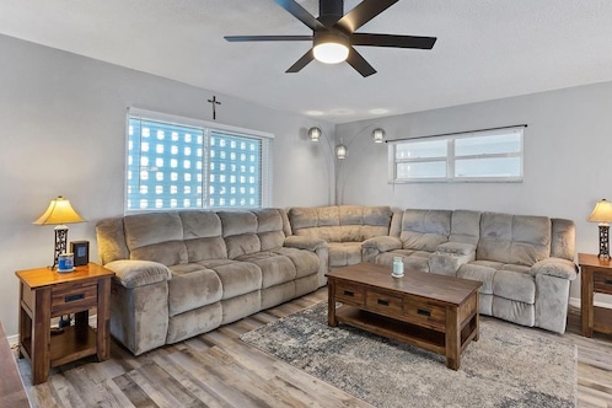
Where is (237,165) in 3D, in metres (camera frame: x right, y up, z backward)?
(-0.91, 0.54, -4.62)

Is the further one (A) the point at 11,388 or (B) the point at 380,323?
(B) the point at 380,323

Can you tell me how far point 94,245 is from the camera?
11.0ft

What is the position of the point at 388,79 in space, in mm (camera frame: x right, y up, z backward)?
(930, 1374, -3488)

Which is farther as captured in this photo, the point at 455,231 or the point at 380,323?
the point at 455,231

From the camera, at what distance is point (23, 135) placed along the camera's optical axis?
2.99 metres

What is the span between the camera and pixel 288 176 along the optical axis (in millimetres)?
5199

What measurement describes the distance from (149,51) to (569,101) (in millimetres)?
4454

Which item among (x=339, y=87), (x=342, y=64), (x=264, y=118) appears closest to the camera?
(x=342, y=64)

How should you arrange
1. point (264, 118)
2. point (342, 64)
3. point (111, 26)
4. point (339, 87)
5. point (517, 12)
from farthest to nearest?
point (264, 118) > point (339, 87) > point (342, 64) > point (111, 26) > point (517, 12)

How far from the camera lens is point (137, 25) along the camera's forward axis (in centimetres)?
257

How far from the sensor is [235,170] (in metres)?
4.60

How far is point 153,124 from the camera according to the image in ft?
12.4

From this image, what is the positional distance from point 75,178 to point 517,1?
3.87 metres

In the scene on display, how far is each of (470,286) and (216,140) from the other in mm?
3429

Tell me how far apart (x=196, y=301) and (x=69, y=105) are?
214 cm

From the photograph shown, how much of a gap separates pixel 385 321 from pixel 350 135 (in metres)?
3.69

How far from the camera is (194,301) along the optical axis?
288 centimetres

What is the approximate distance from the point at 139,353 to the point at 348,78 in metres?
3.17

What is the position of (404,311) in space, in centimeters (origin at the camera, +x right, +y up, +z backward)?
(80, -86, -253)

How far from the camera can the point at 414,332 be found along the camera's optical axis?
8.39 ft

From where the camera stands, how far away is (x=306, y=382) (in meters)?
2.22

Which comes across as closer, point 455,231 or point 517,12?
point 517,12
